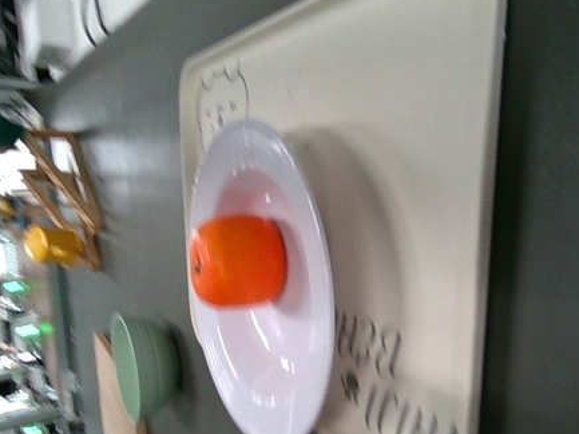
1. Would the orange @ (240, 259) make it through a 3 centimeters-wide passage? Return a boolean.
false
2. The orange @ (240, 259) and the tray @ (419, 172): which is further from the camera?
the orange
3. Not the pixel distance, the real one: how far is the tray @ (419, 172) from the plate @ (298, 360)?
17.1 centimeters
